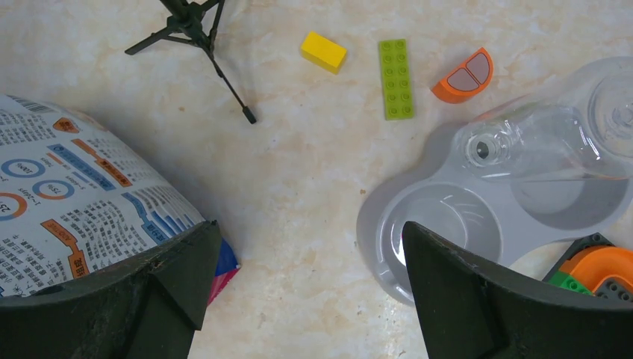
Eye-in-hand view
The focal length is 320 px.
- For the yellow block, is its width over 50 mm? Yes or no?
- no
- Guess how far the yellow block is from the lens.
- 378 mm
- Estimate the actual length of the yellow block.
- 52 mm
